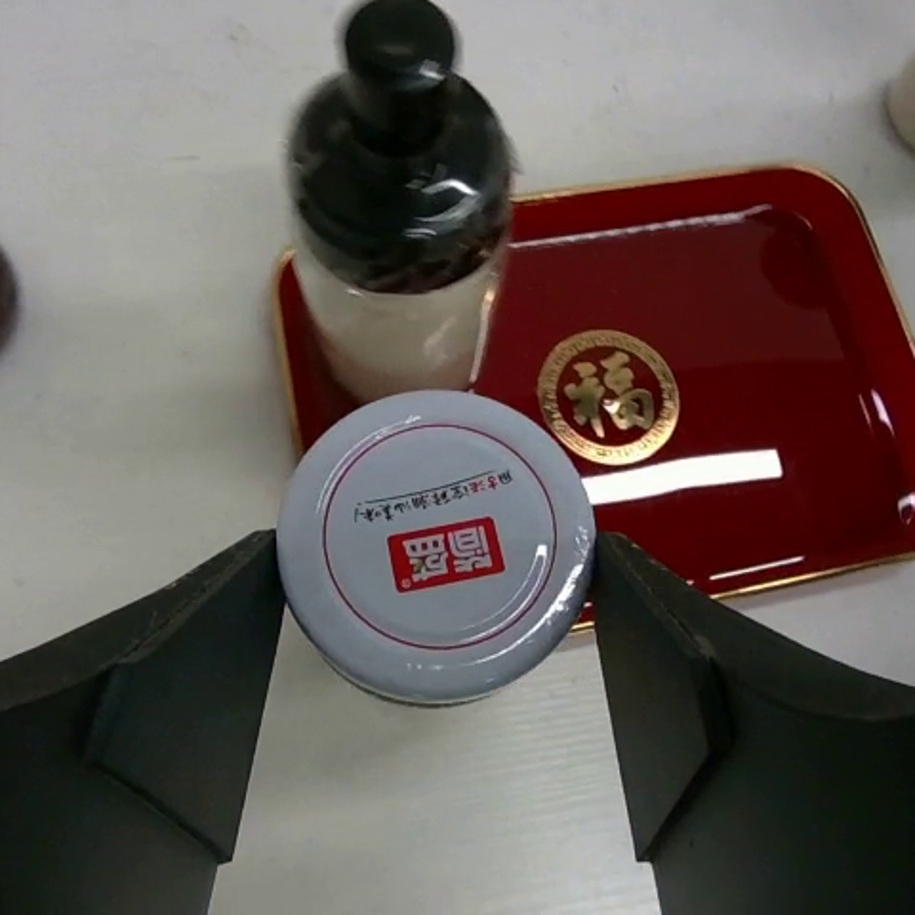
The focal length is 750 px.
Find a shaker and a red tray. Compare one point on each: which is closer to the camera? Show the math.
Shaker: at (401, 161), depth ~ 17.0 cm
Red tray: at (700, 332), depth ~ 30.0 cm
Compare the depths: 17.0 < 30.0
Closer to the camera: shaker
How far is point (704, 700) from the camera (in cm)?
7.9
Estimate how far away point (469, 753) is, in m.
0.252
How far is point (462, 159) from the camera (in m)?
0.179
